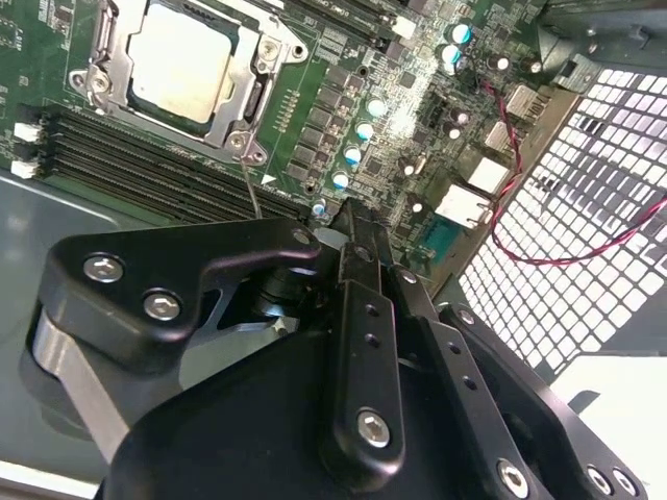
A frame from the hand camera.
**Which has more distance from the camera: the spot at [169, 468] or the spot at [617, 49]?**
the spot at [617, 49]

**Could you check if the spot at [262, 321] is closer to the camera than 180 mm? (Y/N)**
Y

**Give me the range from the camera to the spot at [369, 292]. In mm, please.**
around 98 mm

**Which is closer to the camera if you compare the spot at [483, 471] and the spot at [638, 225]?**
the spot at [483, 471]

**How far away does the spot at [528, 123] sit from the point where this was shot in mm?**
around 195 mm

